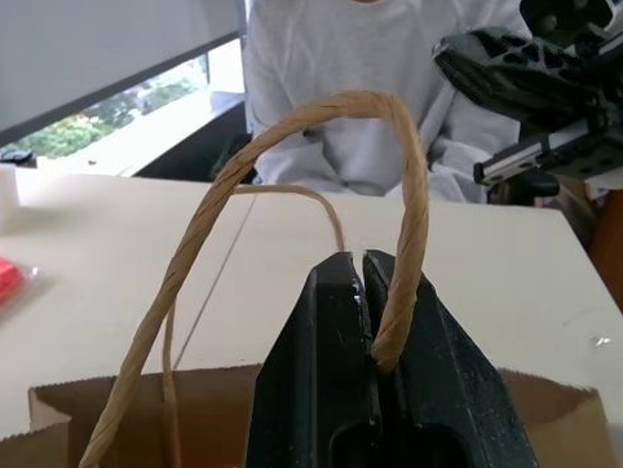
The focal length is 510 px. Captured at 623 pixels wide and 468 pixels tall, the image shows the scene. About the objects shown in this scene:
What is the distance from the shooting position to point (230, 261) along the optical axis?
53.4 cm

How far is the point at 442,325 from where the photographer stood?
6.9 cm

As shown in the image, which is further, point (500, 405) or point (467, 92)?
point (467, 92)

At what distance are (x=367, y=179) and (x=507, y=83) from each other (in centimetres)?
70.7

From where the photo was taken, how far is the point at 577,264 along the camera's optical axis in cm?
55.6

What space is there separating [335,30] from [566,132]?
62.1 cm

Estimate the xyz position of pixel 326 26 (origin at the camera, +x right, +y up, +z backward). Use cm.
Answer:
(2.3, 32.0, -78.4)

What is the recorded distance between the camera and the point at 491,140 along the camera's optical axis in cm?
80.4

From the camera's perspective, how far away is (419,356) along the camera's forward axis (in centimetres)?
6.4

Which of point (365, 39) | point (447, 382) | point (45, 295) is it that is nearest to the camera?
point (447, 382)

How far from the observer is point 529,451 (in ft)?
0.188

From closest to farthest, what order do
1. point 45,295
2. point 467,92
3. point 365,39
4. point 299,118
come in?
point 299,118 < point 467,92 < point 45,295 < point 365,39

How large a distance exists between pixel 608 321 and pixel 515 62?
1.197 ft

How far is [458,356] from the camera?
66 mm

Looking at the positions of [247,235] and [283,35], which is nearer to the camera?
[247,235]

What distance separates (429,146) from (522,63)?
2.126 feet

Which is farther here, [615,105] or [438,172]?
[438,172]

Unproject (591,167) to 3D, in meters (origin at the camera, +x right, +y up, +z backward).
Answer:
(0.133, 0.032, -0.242)

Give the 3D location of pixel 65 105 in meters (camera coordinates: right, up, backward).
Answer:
(-0.527, 0.276, -1.081)

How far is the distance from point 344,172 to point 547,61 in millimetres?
716

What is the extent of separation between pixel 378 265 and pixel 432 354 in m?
0.020

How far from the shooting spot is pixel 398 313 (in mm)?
66

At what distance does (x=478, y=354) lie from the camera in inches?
2.66
